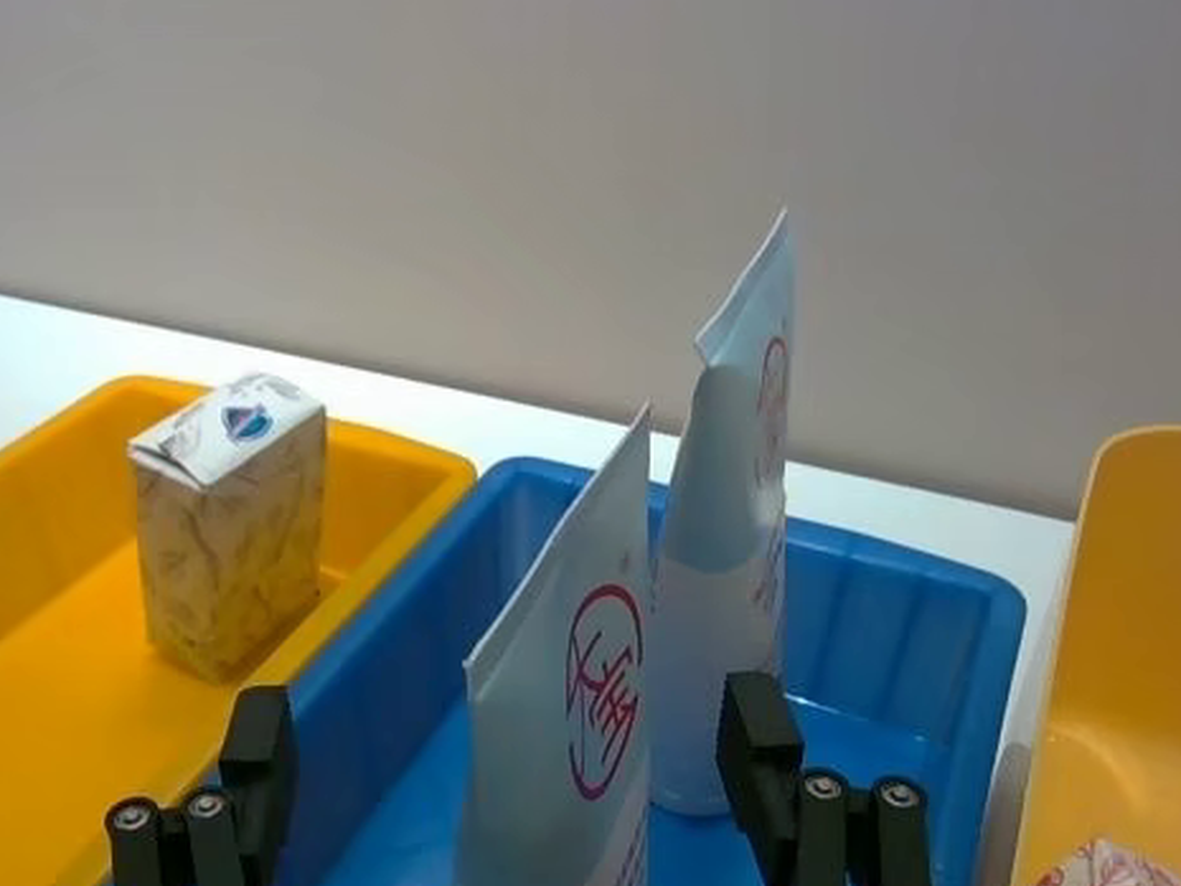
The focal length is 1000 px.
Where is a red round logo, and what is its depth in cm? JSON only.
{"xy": [577, 704], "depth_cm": 16.4}
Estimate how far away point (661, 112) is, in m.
0.398
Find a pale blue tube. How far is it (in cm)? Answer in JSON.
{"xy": [730, 498], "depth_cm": 22.3}
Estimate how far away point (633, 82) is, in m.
0.395
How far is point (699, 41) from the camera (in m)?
0.375
